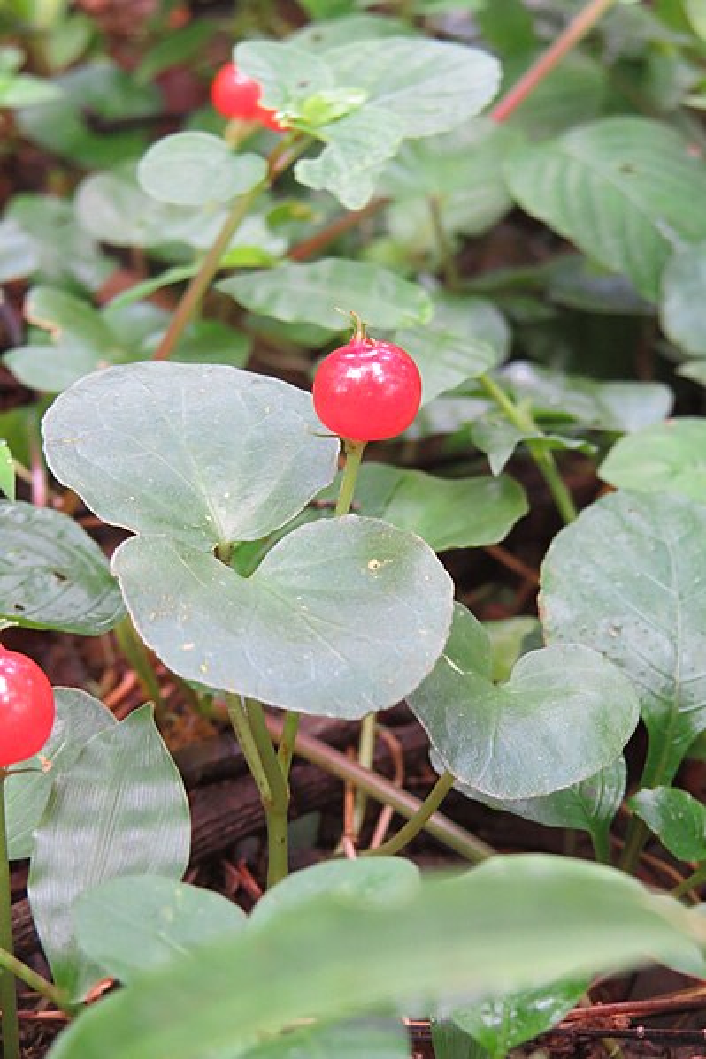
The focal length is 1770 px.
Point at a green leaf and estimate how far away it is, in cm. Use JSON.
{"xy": [298, 616], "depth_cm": 15.7}
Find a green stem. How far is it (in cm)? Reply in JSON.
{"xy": [223, 241], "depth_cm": 22.7}
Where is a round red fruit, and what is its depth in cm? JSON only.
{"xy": [367, 389], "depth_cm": 16.0}
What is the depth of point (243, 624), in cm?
15.4
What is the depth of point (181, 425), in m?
0.173
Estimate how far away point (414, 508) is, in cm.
21.1
